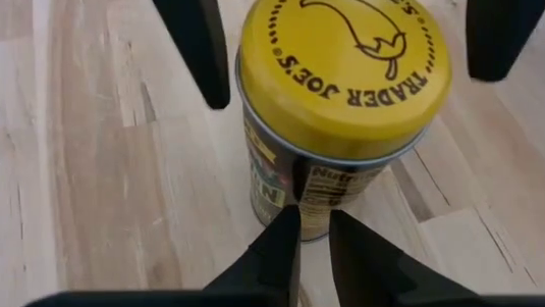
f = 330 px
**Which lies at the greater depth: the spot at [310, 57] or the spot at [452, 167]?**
The spot at [452, 167]

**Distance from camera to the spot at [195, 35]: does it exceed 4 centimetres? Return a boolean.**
True

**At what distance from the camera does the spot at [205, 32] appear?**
7.5 centimetres

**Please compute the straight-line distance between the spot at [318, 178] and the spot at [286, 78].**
2.7 centimetres

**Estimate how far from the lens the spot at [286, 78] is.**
6.6 centimetres

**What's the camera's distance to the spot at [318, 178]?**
8.1 centimetres

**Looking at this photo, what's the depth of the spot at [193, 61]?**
7.8 centimetres

